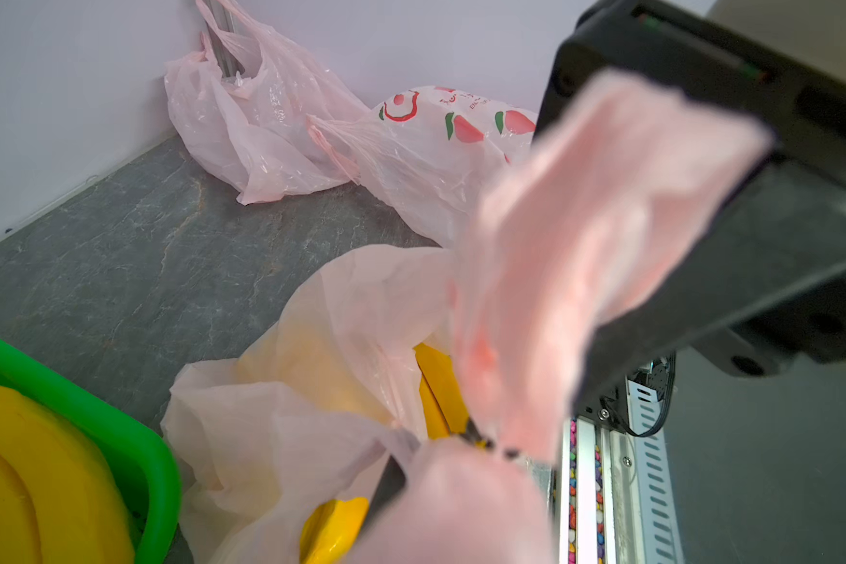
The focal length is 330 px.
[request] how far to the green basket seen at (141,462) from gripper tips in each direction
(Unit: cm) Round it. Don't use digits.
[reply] Left twenty centimetres; down thirteen centimetres; forward eight centimetres.
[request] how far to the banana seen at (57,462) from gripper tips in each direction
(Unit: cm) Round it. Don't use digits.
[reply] Left twenty-four centimetres; down eleven centimetres; forward seven centimetres.
